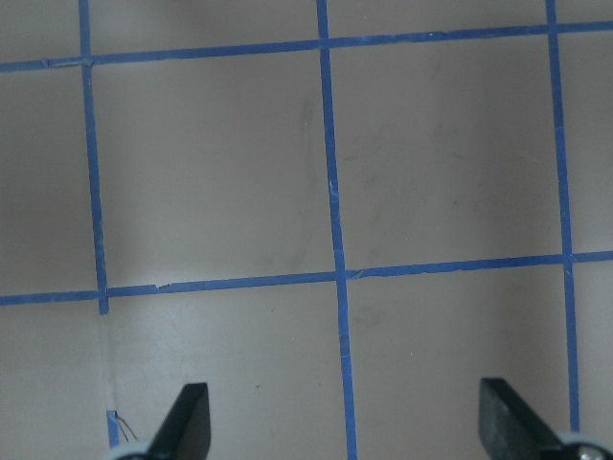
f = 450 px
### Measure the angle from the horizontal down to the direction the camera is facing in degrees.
88

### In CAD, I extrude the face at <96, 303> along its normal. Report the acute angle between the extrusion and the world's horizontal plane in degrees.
90

